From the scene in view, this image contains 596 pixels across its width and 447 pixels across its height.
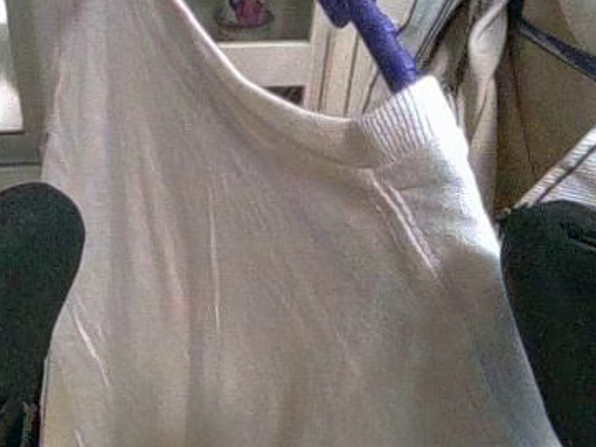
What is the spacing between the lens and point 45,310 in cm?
8.5

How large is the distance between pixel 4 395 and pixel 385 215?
2.40 inches

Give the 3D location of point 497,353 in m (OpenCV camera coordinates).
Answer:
(0.027, 0.018, 0.097)

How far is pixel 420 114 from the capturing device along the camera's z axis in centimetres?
9.6

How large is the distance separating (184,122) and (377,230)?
12.5 centimetres

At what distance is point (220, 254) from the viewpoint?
21.8 centimetres

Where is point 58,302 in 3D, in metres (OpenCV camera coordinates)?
(-0.034, 0.011, 0.093)

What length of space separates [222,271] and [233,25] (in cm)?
68.3

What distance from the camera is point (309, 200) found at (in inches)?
5.07

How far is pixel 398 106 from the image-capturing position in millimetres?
97

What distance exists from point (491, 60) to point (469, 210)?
275 mm

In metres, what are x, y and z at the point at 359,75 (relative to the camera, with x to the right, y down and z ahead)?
(0.077, -0.190, 0.858)

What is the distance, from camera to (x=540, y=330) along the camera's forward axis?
9.1cm

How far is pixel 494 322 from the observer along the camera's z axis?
0.10 m

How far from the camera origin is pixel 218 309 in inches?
9.12

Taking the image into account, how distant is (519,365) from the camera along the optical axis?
95 mm

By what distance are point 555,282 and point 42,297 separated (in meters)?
0.07
